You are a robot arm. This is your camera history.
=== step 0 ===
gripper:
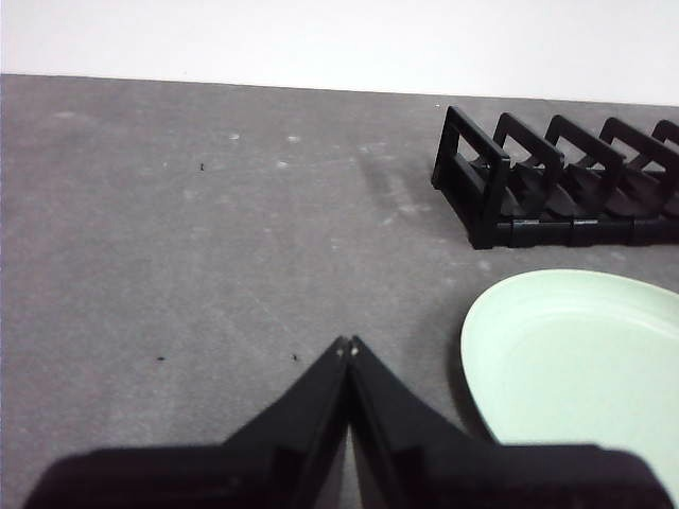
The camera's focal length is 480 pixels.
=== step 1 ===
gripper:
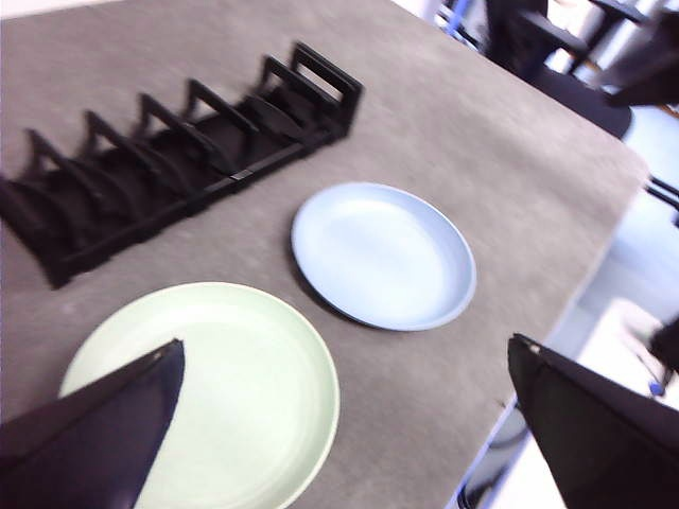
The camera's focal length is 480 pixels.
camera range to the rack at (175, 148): 21.0 in
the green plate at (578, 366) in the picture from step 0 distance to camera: 11.3 in
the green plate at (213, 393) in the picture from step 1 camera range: 15.2 in
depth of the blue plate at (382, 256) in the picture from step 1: 20.9 in
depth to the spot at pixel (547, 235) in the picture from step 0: 15.7 in
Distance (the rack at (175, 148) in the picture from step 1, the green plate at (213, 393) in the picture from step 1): 11.2 in
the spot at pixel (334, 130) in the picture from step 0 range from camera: 22.7 in
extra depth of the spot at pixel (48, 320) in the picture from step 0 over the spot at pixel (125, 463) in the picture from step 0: 8.8 in
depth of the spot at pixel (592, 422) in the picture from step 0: 10.0 in
